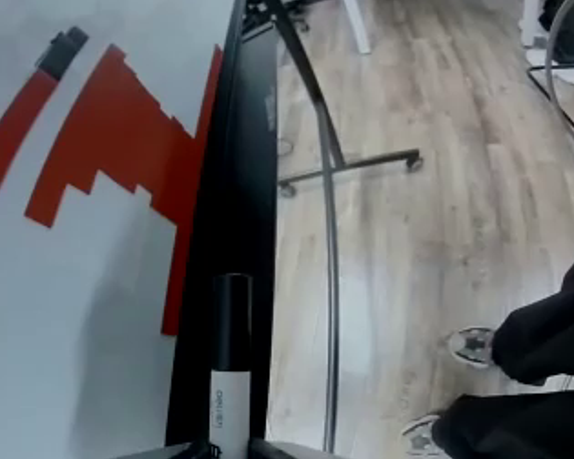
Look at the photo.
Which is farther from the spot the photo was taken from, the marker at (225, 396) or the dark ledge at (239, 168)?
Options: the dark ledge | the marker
the dark ledge
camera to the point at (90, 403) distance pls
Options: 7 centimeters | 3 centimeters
7 centimeters
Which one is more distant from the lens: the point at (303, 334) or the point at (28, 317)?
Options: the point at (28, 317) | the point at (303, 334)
the point at (303, 334)
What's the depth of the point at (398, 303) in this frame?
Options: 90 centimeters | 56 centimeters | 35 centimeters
90 centimeters
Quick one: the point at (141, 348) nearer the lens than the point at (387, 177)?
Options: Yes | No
Yes
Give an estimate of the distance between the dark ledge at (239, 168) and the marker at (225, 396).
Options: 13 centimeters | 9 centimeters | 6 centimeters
13 centimeters
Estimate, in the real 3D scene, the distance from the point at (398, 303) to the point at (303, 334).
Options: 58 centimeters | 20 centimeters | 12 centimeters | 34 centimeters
34 centimeters
